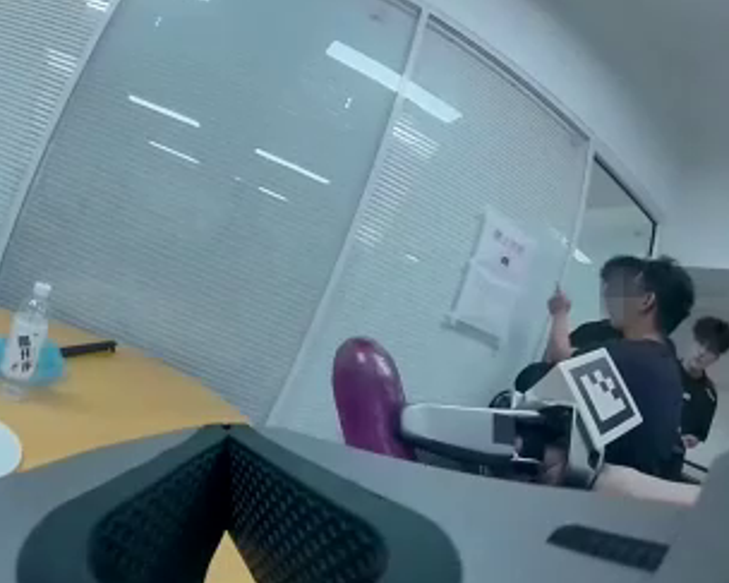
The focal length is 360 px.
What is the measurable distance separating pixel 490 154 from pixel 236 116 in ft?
3.484

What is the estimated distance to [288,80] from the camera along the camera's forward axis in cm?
113.4

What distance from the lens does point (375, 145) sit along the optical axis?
1.303m

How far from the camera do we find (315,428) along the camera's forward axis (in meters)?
1.359

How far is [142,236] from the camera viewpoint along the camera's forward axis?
39.12 inches

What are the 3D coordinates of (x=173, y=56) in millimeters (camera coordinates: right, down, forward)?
(-591, -806, 947)

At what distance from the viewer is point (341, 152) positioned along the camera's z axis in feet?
4.102

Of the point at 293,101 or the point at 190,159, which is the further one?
the point at 293,101

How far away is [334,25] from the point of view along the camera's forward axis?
118.2 cm

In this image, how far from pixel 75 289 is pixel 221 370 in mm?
577

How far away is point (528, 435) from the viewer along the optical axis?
24.9 cm

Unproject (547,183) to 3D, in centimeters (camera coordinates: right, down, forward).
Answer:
(87.6, -46.9, 170.5)

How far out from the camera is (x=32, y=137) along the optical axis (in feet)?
2.530

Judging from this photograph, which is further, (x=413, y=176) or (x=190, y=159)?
(x=413, y=176)

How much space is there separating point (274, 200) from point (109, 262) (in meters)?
0.600

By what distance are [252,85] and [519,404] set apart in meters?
1.206
